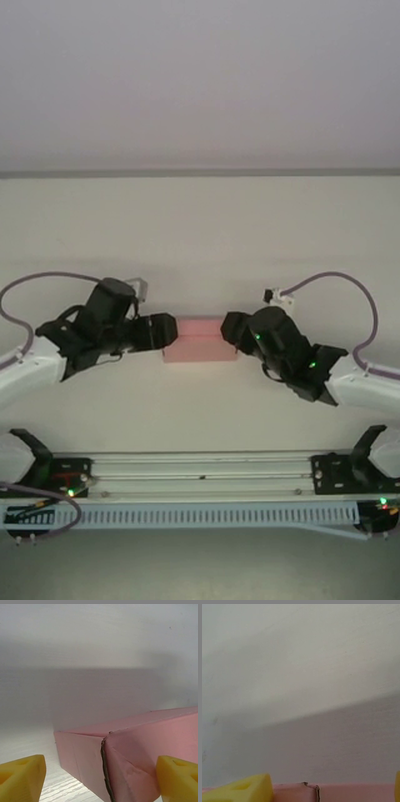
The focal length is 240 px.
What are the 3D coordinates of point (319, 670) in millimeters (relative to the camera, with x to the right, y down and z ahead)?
(19, -33, 238)

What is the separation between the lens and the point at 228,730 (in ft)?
1.05

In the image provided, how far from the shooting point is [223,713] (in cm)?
33.9

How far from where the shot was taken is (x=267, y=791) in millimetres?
91

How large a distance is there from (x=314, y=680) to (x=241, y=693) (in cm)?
12.4

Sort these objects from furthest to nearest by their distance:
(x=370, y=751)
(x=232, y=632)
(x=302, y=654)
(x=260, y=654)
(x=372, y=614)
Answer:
(x=232, y=632), (x=260, y=654), (x=302, y=654), (x=372, y=614), (x=370, y=751)

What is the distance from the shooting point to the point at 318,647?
247mm

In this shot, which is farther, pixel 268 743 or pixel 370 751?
pixel 268 743

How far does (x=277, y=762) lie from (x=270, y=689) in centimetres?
8.7

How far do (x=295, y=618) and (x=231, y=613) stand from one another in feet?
0.56

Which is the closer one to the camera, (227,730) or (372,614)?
(372,614)

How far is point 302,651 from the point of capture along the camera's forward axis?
262mm

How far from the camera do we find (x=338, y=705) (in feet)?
0.69

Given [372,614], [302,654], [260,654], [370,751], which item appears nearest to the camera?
[370,751]

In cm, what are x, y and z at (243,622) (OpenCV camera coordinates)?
(-8.8, -12.5, 37.1)

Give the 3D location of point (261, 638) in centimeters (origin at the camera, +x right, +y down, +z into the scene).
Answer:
(-5.3, -8.8, 32.4)

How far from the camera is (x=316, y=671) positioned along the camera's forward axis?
0.787 ft

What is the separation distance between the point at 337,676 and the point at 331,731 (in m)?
0.05

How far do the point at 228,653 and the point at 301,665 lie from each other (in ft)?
0.55

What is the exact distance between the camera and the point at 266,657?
306 mm

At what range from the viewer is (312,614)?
10.48 inches

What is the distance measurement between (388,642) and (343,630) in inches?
2.11

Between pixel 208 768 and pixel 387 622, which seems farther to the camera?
pixel 208 768
